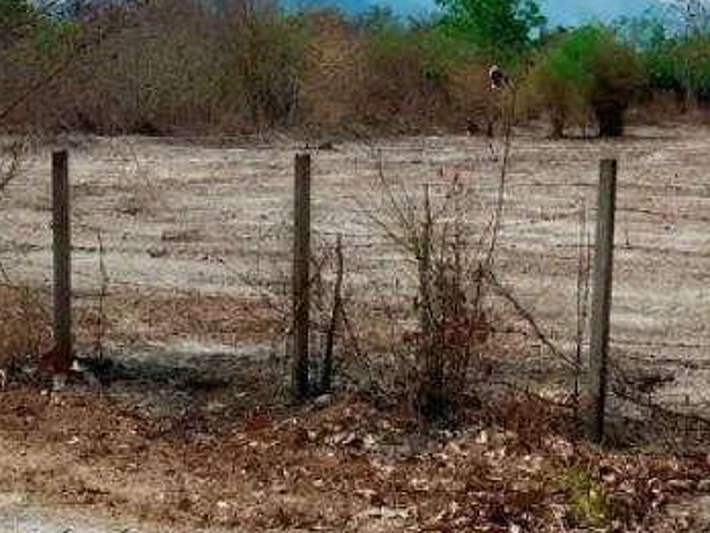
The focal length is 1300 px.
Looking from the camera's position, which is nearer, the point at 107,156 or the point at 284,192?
the point at 284,192

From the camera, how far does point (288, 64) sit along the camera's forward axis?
115 ft

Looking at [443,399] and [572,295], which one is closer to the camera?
[443,399]

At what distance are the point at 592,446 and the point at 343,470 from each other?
1116mm

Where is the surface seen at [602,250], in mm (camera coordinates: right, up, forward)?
(1116, 71, 5799)

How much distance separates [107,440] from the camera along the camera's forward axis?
249 inches

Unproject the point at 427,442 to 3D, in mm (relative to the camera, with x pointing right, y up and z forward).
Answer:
(340, -808, 6085)

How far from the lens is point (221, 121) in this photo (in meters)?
33.7

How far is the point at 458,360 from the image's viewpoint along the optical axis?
21.3 feet

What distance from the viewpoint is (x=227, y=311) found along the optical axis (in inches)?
383

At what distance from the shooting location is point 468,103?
35.8 m

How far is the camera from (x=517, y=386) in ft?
22.4

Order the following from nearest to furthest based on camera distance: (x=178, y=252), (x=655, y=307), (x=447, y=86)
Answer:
(x=655, y=307), (x=178, y=252), (x=447, y=86)

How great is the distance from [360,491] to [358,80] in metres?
31.1

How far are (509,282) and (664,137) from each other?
22884 millimetres

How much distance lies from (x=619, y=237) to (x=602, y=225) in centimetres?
903

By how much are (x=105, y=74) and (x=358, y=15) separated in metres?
21.2

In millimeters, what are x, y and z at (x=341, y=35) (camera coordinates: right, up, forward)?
(-372, 6477, 36520)

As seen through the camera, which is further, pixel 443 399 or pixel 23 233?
pixel 23 233

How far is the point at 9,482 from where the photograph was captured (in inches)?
222

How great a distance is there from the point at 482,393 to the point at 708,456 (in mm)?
1361

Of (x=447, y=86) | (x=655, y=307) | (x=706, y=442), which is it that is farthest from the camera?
(x=447, y=86)

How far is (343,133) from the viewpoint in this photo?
111 ft
